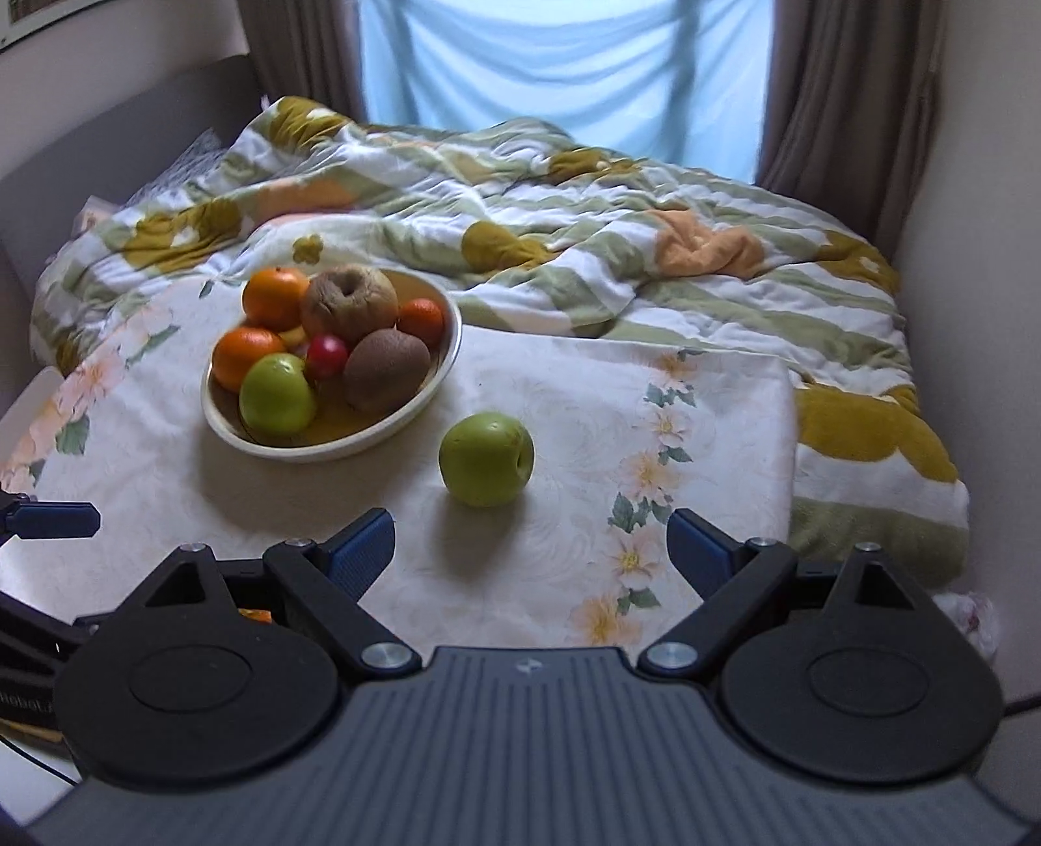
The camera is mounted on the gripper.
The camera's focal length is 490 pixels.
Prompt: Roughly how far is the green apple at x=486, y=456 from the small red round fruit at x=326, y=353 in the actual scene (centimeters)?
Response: 12.6 centimeters

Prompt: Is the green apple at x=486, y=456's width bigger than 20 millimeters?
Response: Yep

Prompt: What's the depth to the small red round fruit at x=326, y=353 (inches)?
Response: 11.1 inches

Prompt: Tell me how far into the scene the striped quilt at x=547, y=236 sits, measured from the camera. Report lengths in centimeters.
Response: 82.5 centimeters

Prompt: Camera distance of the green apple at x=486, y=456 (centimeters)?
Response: 23.7 centimeters

